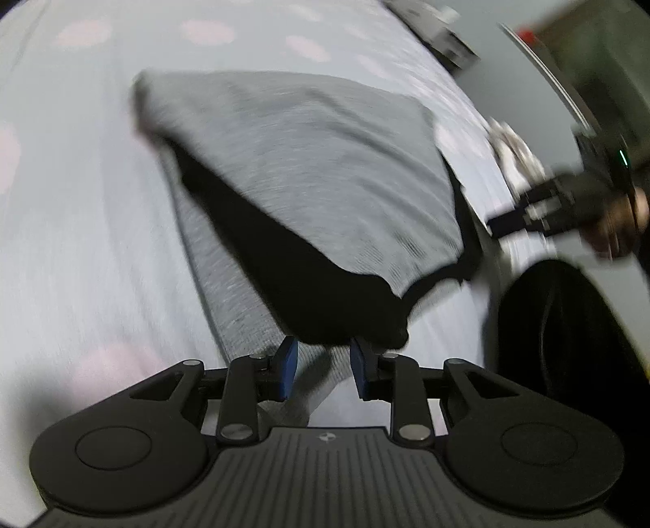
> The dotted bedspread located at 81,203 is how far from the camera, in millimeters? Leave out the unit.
124
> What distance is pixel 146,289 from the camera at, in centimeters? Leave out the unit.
13.5
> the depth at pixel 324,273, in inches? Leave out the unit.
7.5
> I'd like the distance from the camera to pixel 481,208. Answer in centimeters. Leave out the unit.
42.9
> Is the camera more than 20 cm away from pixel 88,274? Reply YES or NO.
NO
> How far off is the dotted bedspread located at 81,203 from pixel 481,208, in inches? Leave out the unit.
19.3
